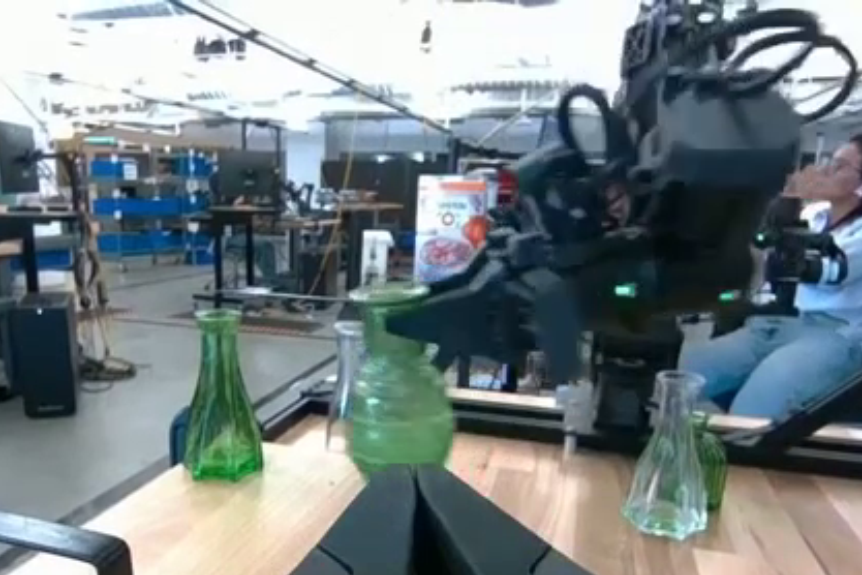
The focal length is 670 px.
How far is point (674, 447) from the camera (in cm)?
54.6
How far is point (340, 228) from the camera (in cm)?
505.1
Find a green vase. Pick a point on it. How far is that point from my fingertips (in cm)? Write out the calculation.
Where the fingertips would meet: pixel (420, 496), depth ~ 11.0 cm
Green vase: pixel (222, 443), depth ~ 52.7 cm
Ahead = object depth - fingertip depth = 52.7 - 11.0 = 41.7 cm
Right of the fingertips ~ -11.7 cm
Down from the fingertips ~ 3.2 cm
Straight-line distance = sqrt(ahead**2 + right**2 + down**2) = sqrt(41.7**2 + (-11.7)**2 + 3.2**2) = 43.4 cm
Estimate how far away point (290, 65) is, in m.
4.927
